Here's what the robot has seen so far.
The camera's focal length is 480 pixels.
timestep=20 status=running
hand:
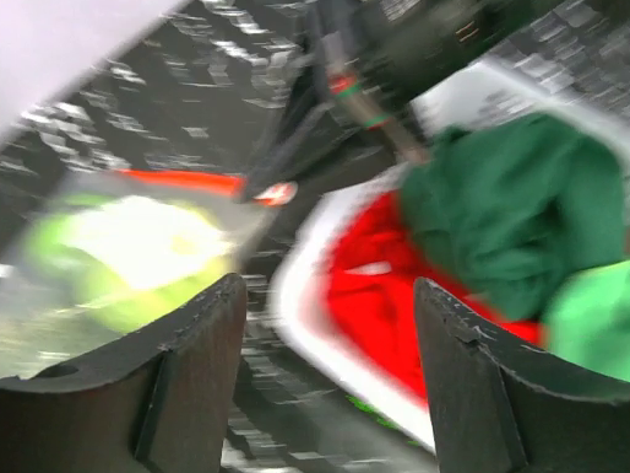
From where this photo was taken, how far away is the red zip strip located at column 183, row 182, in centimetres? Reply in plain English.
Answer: Estimated at 45.3 centimetres.
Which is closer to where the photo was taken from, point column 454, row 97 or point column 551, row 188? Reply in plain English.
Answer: Point column 551, row 188.
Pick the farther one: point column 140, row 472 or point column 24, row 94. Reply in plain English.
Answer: Point column 24, row 94.
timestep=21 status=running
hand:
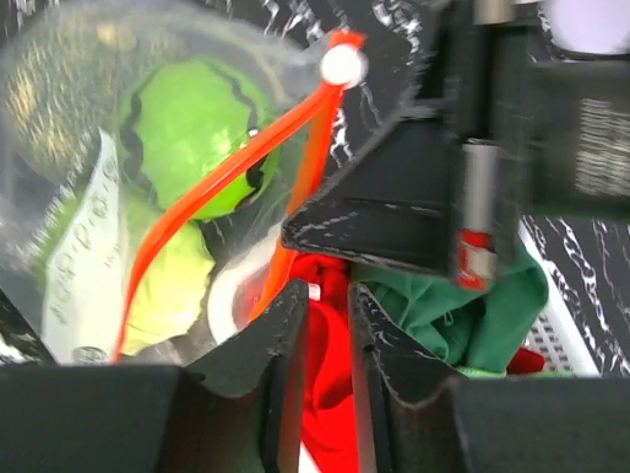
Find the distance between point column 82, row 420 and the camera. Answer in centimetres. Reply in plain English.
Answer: That's 3.3 centimetres.
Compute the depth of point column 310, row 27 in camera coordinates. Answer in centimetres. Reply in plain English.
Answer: Close to 46.4 centimetres.
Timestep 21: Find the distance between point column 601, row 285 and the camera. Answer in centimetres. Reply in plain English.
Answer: Somewhere near 59.7 centimetres.
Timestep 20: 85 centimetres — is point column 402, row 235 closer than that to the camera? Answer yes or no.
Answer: yes
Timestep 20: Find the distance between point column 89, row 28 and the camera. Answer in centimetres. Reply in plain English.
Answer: The camera is 46.5 centimetres from point column 89, row 28.
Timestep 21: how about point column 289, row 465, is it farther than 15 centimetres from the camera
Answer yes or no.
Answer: no
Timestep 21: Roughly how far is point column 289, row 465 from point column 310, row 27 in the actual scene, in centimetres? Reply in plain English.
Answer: Looks like 45.1 centimetres.
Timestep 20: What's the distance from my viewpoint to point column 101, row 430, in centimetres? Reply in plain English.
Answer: It's roughly 6.3 centimetres from the lens.
